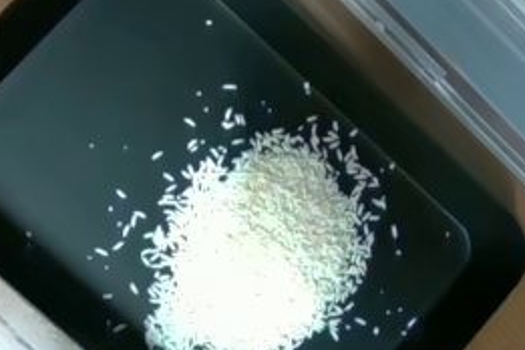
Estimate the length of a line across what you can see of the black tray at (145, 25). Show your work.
True size ≈ 20.4 cm
Edge pixels: (84, 347), (340, 58)
Size in the image = √((340 - 84)² + (347 - 58)²) = 386 px
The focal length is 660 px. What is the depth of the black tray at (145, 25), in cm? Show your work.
Distance from the camera = focal length · true size / size in the image = 660 · 20.4 / 386 = 34.9 cm
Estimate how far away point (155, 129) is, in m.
0.346
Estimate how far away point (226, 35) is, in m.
0.353
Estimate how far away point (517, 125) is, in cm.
35.5
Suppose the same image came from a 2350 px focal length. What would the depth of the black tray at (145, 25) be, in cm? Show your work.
Distance from the camera = focal length · true size / size in the image = 2350 · 20.4 / 386 = 124.2 cm
